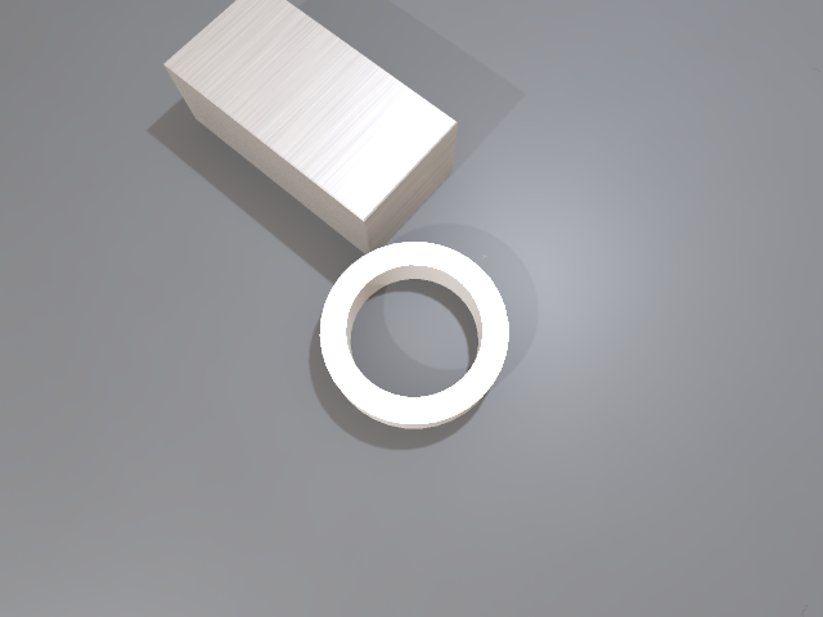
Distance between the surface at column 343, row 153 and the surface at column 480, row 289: 107 millimeters
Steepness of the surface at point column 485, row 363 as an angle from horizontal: 0 degrees
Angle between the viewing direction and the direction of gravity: 17 degrees
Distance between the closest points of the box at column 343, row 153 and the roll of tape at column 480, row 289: 5 millimeters
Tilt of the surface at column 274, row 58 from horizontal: 0 degrees
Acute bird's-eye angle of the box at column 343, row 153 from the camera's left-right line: 40 degrees
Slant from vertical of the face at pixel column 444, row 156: 0 degrees
